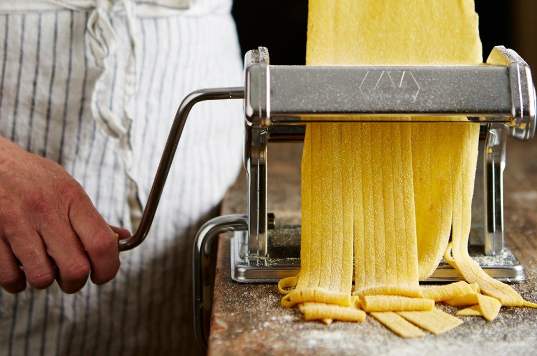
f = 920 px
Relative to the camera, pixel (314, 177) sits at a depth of 67.8 cm.
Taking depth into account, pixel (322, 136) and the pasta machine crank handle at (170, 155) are 11.6 cm apart.
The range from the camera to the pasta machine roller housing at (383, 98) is 62.8 cm.
